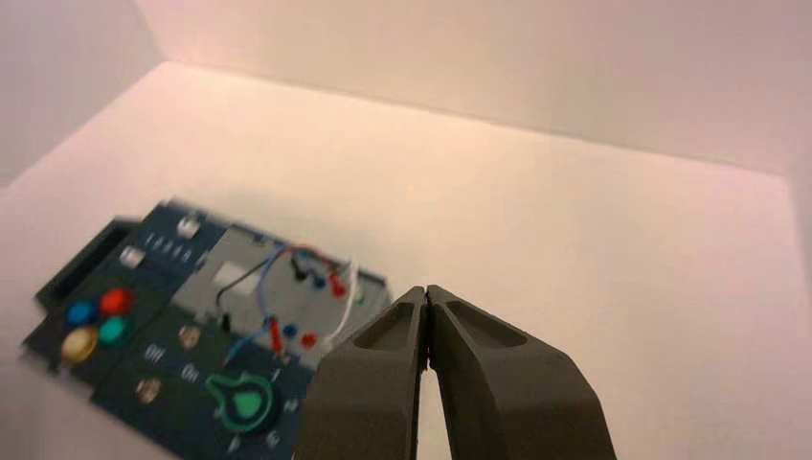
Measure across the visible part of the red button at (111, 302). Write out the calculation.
Physical size ≈ 3.1 cm
Opposite edges: (100, 302), (132, 302)
Size in pixels = 132 − 100 = 32 px
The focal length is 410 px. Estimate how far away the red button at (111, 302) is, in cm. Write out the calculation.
Distance = focal length × physical size / size in pixels = 410 × 3.1 / 32 = 39.7 cm
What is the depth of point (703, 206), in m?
0.537
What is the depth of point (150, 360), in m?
0.381
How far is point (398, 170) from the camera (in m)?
0.617
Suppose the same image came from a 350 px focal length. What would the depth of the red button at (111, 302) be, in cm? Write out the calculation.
Distance = focal length × physical size / size in pixels = 350 × 3.1 / 32 = 33.9 cm
